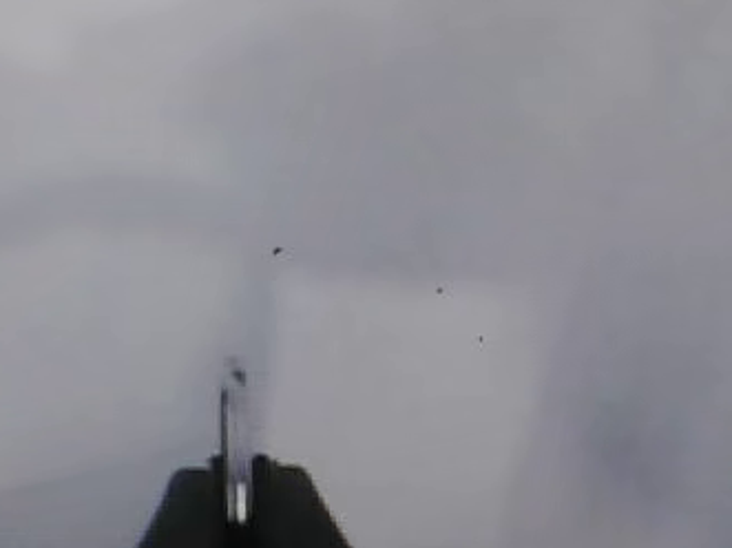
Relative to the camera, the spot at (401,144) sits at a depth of 0.242 m.
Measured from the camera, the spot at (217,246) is 0.236 m away.
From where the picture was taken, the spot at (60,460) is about 0.224 m away.
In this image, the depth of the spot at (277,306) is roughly 0.233 m.
